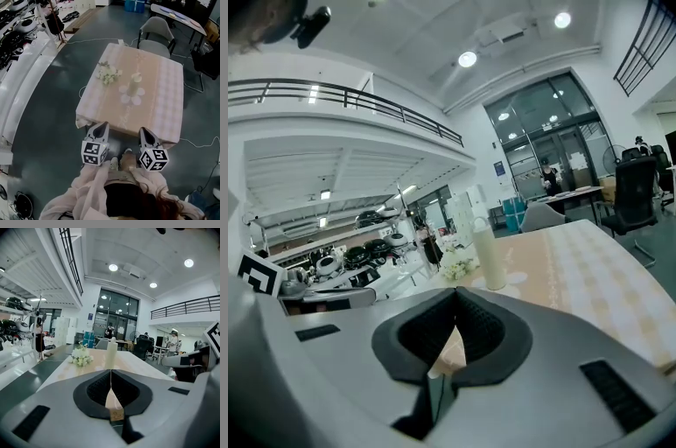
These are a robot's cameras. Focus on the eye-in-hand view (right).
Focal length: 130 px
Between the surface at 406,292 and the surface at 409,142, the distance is 9.4 ft.
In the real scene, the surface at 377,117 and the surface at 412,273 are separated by 8.1 ft, point to point.
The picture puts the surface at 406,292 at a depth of 7.7 ft.
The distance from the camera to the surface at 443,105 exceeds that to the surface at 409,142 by 5.8 ft.
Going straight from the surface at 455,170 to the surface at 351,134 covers 12.9 ft.
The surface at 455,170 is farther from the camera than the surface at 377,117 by 10.9 ft.
